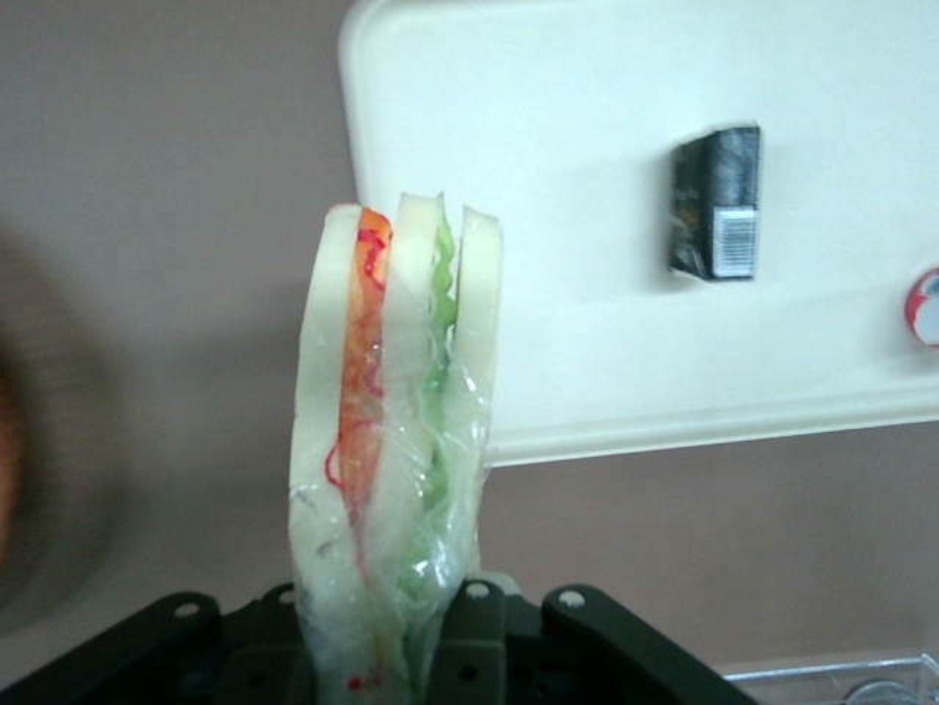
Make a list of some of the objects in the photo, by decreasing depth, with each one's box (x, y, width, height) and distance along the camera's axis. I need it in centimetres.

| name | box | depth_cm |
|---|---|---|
| white tray | [340, 0, 599, 464] | 31.4 |
| black small box | [669, 126, 92, 155] | 26.3 |

